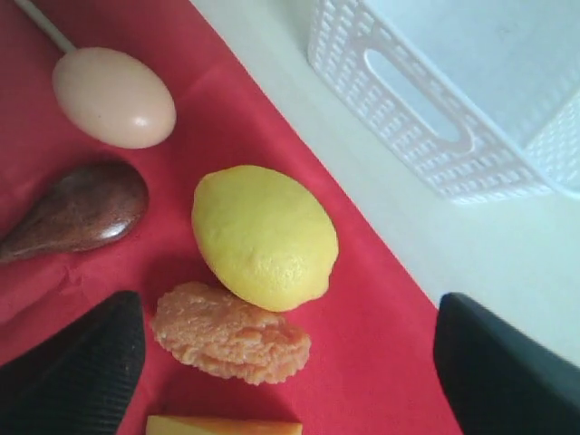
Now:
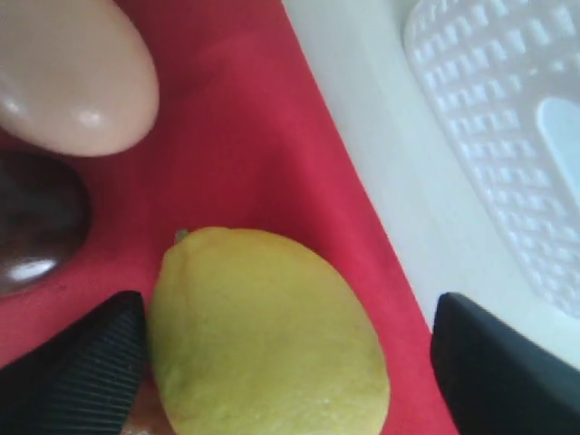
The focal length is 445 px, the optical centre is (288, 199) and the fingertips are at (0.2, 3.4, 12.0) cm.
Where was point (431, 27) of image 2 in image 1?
[314, 43]
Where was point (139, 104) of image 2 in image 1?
[165, 113]
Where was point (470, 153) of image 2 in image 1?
[363, 113]
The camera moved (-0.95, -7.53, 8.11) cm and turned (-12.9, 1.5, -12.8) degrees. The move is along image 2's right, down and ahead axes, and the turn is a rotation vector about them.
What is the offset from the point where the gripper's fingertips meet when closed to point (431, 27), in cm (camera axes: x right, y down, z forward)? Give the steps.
Match in image 1: (314, 43)
Lens distortion: small
Without the rotation = (314, 43) rotated by (12.9, -1.5, 12.8) degrees = (354, -70)
Disparity in y = -70 − 27 = -97 px
Pixels from centre = -70 − 199 = -269 px
Depth = (focal length × move down − pixels from centre × move ahead) ÷ disparity = (445 × (-7.53) − (-269) × 8.11) ÷ (-97) = (-3350.85 − (-2181.59)) ÷ (-97) = -1169.26 ÷ (-97) = 12.1 cm
Right of the camera = (x − centre x) × depth ÷ focal length = (431 − 288) × 12.1 ÷ 445 = 3.9 cm
Down from the camera = (y − centre y) × depth ÷ focal length = (27 − 199) × 12.1 ÷ 445 = -4.7 cm
Offset = (right, down, depth) − fingertips = (3.9, -4.7, 12.1) − (0.2, 3.4, 12.0) = (3.7, -8.1, 0.1) cm
Would the fingertips close on that exact spot? no
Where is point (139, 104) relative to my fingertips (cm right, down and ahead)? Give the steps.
Match in image 1: (165, 113)
Lens distortion: small
Without the rotation = (165, 113) rotated by (12.9, -1.5, 12.8) degrees = (178, -28)
Disparity in y = -28 − 104 = -132 px
Pixels from centre = -28 − 199 = -227 px
Depth = (focal length × move down − pixels from centre × move ahead) ÷ disparity = (445 × (-7.53) − (-227) × 8.11) ÷ (-132) = (-3350.85 − (-1840.97)) ÷ (-132) = -1509.88 ÷ (-132) = 11.4 cm
Right of the camera = (x − centre x) × depth ÷ focal length = (139 − 288) × 11.4 ÷ 445 = -3.8 cm
Down from the camera = (y − centre y) × depth ÷ focal length = (104 − 199) × 11.4 ÷ 445 = -2.4 cm
Offset = (right, down, depth) − fingertips = (-3.8, -2.4, 11.4) − (0.2, 3.4, 12.0) = (-4.0, -5.8, -0.6) cm
Would the fingertips close on that exact spot? no
